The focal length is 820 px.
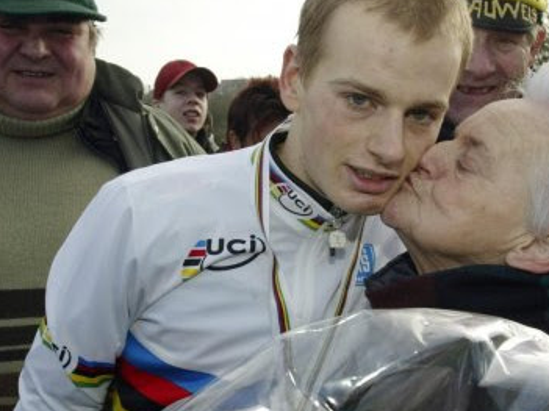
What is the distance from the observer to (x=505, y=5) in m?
2.65

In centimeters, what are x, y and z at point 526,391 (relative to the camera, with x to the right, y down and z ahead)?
(28, 21, 89)

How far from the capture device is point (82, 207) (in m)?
2.79

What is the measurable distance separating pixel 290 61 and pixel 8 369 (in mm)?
1422

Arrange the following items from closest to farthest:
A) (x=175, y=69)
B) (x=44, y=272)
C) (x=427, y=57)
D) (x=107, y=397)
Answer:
(x=427, y=57) → (x=107, y=397) → (x=44, y=272) → (x=175, y=69)

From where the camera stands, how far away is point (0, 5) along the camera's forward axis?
2.85 m

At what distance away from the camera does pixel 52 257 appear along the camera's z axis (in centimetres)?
268

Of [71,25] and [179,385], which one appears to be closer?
[179,385]

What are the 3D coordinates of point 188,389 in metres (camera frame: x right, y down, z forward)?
(-0.18, 0.40, 1.74)

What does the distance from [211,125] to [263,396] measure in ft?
22.7

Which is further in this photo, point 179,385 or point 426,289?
point 179,385

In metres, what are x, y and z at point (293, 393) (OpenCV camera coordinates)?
(0.02, 0.22, 0.93)

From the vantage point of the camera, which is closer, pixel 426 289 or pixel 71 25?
pixel 426 289

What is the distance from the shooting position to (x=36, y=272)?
2.67 m

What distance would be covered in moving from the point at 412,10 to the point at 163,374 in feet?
3.03

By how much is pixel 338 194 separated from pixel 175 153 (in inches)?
55.6

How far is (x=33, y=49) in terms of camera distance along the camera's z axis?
287 centimetres

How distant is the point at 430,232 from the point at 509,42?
131 cm

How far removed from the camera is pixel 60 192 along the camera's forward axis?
280 centimetres

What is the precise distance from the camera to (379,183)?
1692 millimetres

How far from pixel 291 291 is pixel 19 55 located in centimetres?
164

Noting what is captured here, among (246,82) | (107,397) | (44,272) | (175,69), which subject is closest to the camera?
(107,397)

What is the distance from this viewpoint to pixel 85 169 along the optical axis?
2.89 m
